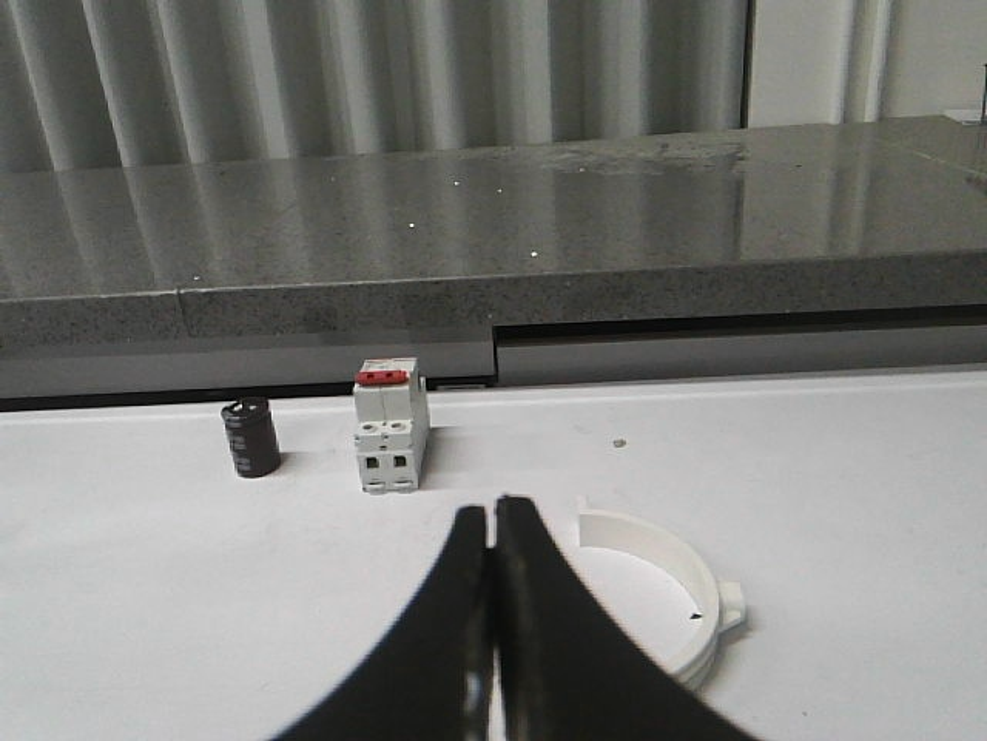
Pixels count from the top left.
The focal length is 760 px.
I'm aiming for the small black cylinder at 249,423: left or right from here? Left
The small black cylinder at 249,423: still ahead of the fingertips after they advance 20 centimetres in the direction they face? Yes
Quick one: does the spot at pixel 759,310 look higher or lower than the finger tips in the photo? Higher
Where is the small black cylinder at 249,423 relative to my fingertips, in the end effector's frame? Left 15.8 centimetres, down 14.2 centimetres, forward 34.0 centimetres
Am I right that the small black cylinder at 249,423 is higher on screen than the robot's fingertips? Yes
